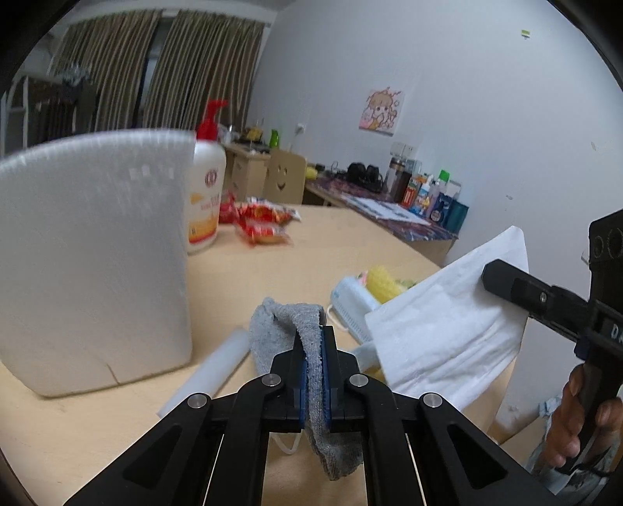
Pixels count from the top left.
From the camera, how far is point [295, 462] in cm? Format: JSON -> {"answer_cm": 10.9}
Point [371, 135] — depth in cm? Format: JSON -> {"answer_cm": 123.7}
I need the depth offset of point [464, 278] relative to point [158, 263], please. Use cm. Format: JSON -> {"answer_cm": 2.2}
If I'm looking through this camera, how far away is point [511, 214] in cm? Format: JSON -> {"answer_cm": 72.7}
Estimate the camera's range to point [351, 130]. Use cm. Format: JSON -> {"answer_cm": 135.7}
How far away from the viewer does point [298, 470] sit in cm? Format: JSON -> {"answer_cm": 10.5}
